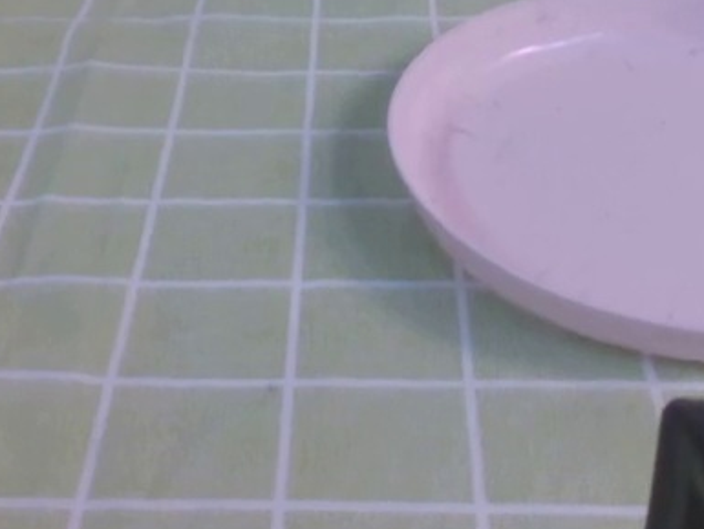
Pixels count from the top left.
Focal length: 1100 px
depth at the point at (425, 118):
0.38 metres.
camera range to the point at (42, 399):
0.29 metres.
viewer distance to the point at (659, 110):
0.39 metres.
